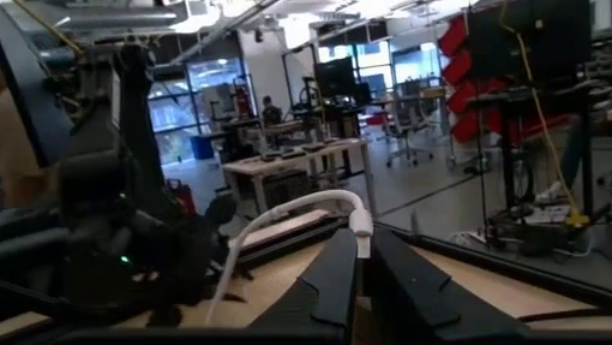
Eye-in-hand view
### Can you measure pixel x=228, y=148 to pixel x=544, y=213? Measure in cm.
351.4 cm

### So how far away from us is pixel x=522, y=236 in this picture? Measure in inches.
101.5 in

